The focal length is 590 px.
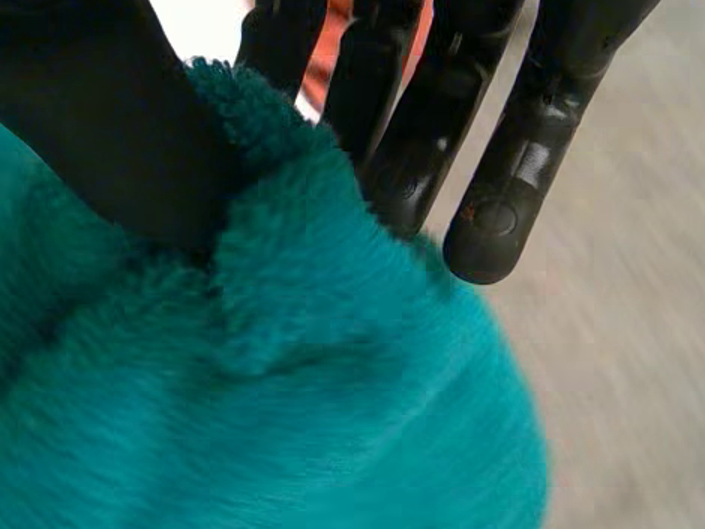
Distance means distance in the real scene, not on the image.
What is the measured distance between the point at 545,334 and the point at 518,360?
41 millimetres

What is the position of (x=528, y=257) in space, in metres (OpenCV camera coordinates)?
(0.209, -0.009, 0.725)

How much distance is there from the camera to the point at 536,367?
0.674 m

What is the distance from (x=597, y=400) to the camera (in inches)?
24.92

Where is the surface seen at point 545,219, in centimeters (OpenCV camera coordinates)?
(22.9, -5.4, 73.0)

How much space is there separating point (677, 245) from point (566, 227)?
0.115 metres

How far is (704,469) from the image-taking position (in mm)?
568

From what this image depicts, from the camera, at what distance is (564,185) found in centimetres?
73.3

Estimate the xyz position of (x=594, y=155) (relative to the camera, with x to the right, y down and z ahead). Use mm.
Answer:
(286, -130, 727)

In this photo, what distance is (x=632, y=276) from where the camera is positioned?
2.162 ft

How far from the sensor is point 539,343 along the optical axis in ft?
2.240

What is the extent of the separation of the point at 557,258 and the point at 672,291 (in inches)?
4.80

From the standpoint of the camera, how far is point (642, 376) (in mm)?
620

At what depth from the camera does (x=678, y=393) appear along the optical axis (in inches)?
23.59

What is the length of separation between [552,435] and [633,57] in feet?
1.517

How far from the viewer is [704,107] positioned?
0.682m

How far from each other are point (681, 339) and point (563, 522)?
8.58 inches

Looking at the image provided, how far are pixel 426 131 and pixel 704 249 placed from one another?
0.602 meters
